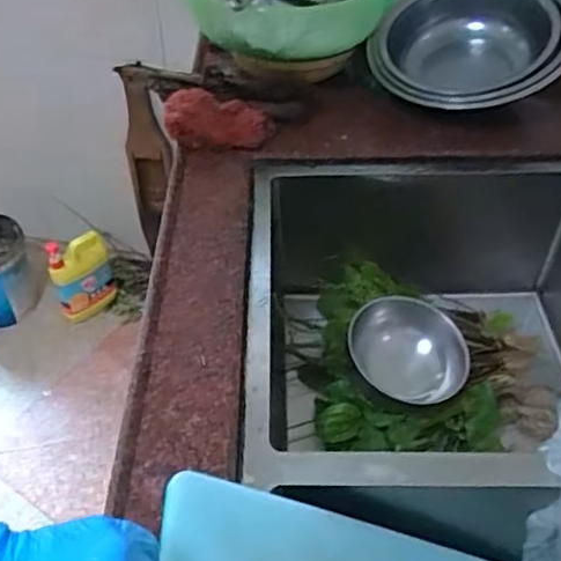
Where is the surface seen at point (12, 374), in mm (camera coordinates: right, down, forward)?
(-645, 226, 1578)

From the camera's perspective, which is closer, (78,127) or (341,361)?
(341,361)

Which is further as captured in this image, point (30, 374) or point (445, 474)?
point (30, 374)

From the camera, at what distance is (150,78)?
91.8 cm

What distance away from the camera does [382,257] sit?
0.901m

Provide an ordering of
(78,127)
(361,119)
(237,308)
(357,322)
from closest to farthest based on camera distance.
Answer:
(237,308) < (357,322) < (361,119) < (78,127)

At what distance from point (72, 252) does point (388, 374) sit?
1.045m

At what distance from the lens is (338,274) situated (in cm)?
90.0

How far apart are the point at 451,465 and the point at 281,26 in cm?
55.2

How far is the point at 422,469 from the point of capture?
0.536 m

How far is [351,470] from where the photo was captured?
532 mm

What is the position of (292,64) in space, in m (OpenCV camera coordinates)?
(0.015, -0.288, 0.883)

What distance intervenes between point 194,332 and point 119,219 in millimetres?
1618

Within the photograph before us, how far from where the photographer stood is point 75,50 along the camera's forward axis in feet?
5.318

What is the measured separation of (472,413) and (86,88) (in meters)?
1.410

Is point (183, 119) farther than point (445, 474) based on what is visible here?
Yes

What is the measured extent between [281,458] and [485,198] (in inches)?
18.17

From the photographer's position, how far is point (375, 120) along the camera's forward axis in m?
0.882

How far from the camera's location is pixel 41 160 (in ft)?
6.467

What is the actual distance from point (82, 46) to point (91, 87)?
0.505 ft

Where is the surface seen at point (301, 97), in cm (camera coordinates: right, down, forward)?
(2.7, -24.1, 87.7)

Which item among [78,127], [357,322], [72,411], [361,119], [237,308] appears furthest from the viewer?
[78,127]

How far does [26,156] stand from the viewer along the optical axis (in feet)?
6.413
